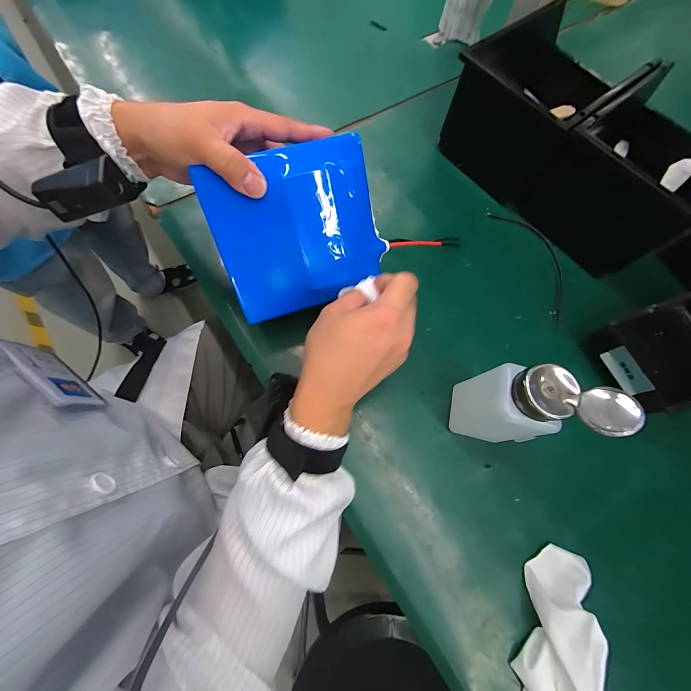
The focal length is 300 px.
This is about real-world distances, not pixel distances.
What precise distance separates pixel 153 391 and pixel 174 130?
37.1cm

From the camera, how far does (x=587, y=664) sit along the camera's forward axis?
0.24 metres

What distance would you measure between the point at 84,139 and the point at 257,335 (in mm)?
217

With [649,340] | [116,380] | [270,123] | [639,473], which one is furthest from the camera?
[116,380]

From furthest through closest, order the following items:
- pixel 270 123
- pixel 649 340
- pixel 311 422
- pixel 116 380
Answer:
pixel 116 380 → pixel 649 340 → pixel 270 123 → pixel 311 422

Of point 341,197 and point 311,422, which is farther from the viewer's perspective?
point 341,197

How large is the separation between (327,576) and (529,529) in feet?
0.65

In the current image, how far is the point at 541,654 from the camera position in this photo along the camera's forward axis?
250 mm

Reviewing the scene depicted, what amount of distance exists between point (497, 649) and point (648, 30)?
0.97 meters

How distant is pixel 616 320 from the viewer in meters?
0.32

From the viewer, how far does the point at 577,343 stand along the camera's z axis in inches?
13.89

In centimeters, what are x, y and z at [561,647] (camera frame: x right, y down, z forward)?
(17.1, 24.0, 24.1)

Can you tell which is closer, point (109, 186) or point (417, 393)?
point (109, 186)

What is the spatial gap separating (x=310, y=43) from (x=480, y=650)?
842 millimetres

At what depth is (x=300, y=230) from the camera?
0.27m

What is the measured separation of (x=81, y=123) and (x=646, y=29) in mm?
899

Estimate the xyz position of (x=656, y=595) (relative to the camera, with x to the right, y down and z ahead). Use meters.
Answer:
(0.287, 0.230, 0.280)

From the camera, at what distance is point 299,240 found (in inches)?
10.77

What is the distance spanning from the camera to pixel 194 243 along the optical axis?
1.269 feet

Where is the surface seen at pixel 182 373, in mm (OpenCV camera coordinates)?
(-259, 44, 483)

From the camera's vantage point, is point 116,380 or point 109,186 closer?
point 109,186

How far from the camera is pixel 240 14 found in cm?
55.1

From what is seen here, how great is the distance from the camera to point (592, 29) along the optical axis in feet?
1.79
